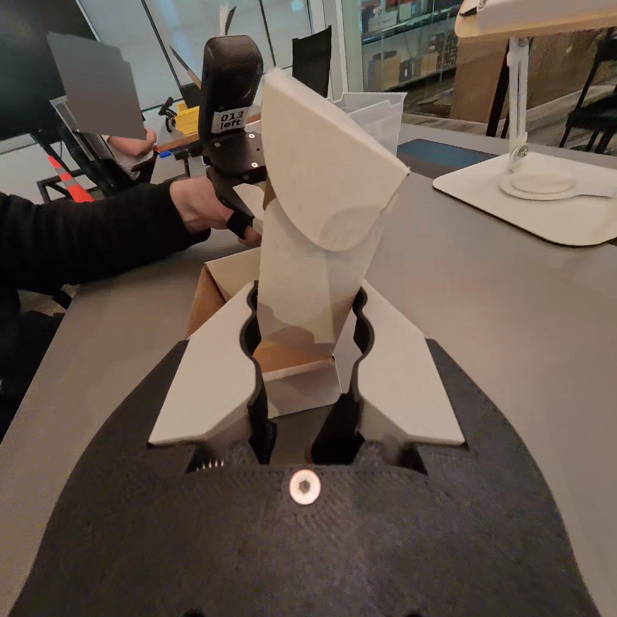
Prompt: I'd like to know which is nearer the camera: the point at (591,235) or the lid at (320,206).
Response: lid at (320,206)

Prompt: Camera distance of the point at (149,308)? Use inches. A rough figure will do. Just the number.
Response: 13

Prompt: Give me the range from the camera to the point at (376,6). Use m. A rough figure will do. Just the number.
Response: 3.82

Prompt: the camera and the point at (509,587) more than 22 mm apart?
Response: Yes

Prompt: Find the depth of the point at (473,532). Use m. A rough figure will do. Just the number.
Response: 0.04

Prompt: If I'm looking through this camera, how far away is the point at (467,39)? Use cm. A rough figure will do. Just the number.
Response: 31

